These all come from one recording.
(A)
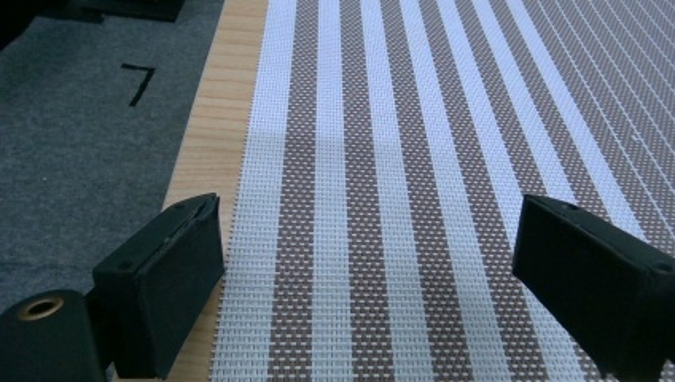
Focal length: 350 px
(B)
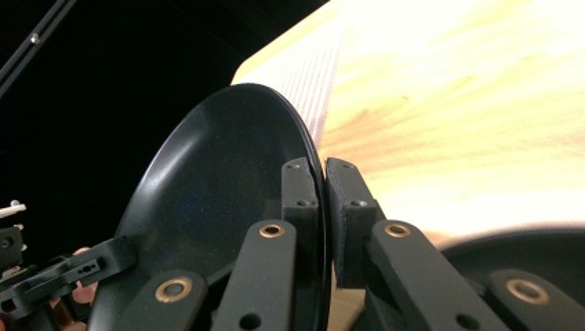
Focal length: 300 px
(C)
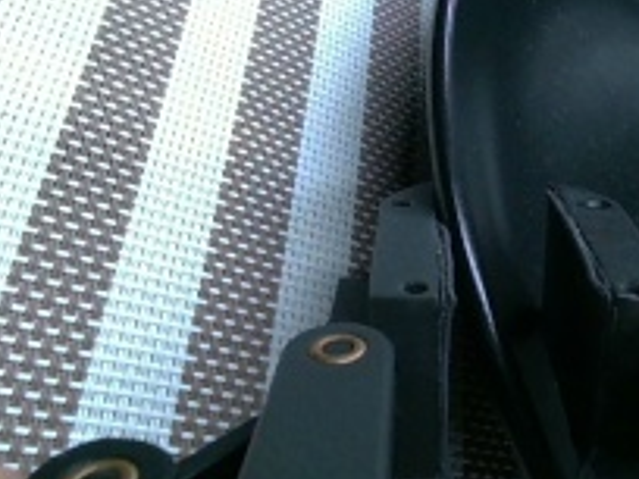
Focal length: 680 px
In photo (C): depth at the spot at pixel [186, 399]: 9.5 cm
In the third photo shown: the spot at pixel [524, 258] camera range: 11.4 cm
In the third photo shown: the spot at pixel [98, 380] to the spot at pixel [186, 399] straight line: 1.1 cm
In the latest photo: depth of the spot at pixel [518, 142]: 13.6 cm
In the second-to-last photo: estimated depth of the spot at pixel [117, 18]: 93.7 cm
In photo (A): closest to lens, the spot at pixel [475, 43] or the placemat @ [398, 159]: the placemat @ [398, 159]
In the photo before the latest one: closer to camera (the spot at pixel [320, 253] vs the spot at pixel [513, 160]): the spot at pixel [320, 253]
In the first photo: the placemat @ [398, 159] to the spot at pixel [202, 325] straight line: 8.8 cm
